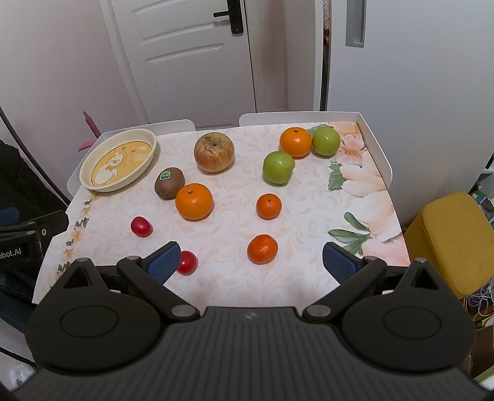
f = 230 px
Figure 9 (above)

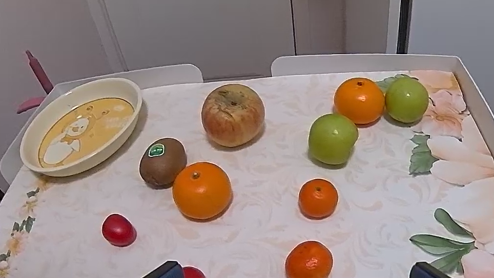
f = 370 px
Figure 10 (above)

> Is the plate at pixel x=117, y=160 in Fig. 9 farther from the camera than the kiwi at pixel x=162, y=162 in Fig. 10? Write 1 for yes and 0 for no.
1
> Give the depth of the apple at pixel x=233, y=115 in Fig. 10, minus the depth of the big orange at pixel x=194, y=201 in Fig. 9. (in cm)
5.4 cm
